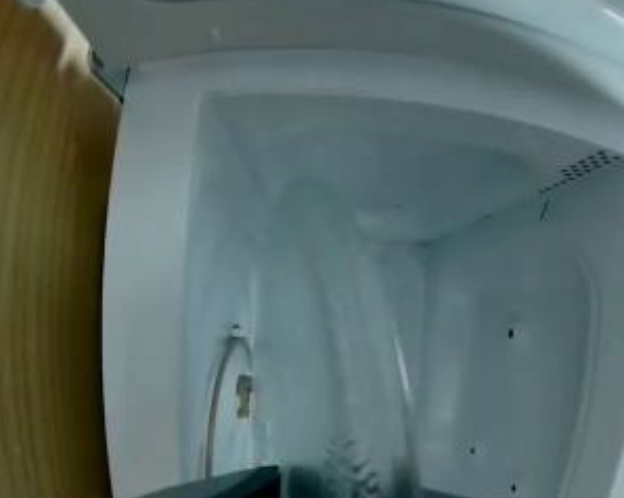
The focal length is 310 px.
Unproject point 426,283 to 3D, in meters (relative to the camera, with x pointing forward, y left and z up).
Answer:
(0.361, -0.133, -0.037)

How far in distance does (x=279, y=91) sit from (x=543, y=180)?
13.8 cm

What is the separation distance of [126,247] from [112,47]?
64mm

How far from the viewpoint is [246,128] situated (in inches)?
4.80

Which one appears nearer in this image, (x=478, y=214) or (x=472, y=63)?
(x=472, y=63)

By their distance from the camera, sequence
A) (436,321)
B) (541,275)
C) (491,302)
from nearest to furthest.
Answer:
(541,275)
(491,302)
(436,321)

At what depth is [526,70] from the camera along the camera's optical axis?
0.294 feet

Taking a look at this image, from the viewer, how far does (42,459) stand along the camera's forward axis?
6.6 cm

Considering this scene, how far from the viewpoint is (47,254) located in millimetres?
85

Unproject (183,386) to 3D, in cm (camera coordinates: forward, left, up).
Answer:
(8.7, 4.1, -4.2)

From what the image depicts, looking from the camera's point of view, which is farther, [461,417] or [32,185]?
[461,417]

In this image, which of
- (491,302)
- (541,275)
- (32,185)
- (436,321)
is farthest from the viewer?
(436,321)

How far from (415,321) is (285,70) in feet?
1.05

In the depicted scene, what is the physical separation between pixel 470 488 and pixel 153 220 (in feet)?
1.02

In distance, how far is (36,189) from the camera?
0.08 metres

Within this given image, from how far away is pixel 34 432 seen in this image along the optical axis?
0.07 meters

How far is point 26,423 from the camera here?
0.208 feet

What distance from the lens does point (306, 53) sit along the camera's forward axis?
3.90 inches

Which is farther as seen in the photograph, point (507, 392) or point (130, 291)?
point (507, 392)

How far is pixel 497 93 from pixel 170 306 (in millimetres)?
129

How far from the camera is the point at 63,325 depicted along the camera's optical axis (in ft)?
0.29

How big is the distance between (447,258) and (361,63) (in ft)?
0.86

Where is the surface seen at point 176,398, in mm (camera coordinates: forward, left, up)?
(86, 43, -46)
